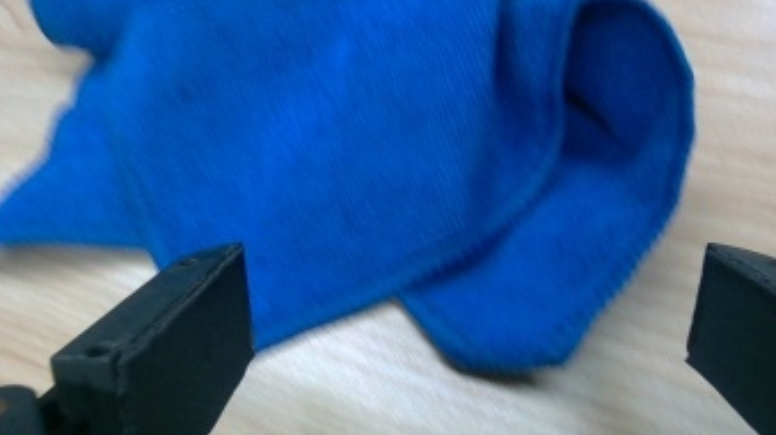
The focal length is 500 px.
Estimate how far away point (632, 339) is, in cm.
12.7
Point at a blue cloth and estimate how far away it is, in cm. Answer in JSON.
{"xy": [406, 120], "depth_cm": 13.4}
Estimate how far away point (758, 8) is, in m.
0.195
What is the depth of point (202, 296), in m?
0.074
